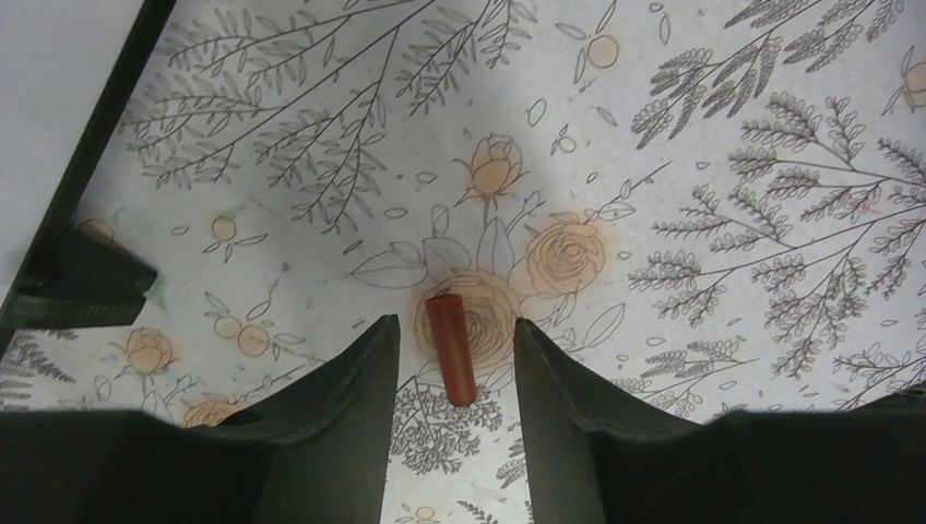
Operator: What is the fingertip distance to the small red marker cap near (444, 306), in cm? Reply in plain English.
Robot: The straight-line distance between the gripper tips and the small red marker cap near (444, 306) is 0.8 centimeters.
